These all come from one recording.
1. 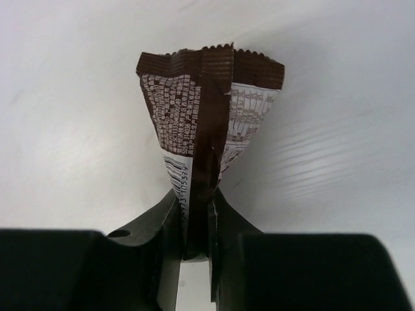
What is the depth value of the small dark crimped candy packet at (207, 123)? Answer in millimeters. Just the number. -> 97
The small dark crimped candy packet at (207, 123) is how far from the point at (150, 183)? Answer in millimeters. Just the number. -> 86
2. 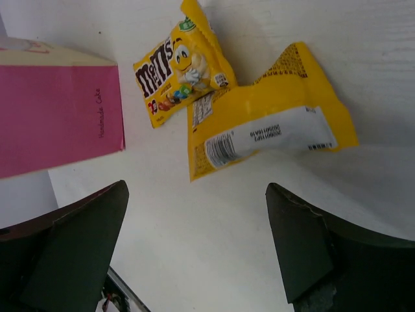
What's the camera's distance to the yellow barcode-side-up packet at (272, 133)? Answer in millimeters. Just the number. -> 123
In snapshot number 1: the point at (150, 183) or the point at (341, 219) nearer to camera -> point at (341, 219)
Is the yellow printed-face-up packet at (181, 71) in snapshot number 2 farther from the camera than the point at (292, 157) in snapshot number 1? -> yes
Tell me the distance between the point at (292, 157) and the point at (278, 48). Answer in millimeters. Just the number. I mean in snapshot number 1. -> 58
